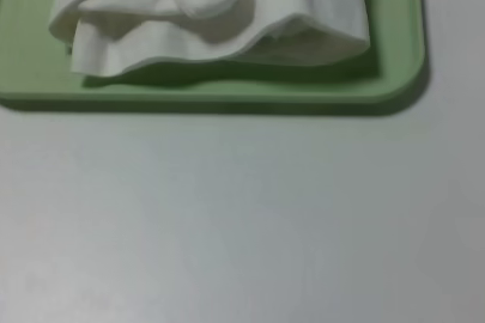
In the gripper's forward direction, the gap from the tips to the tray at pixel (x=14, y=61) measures 27.4 cm.
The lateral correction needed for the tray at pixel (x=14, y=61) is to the left.
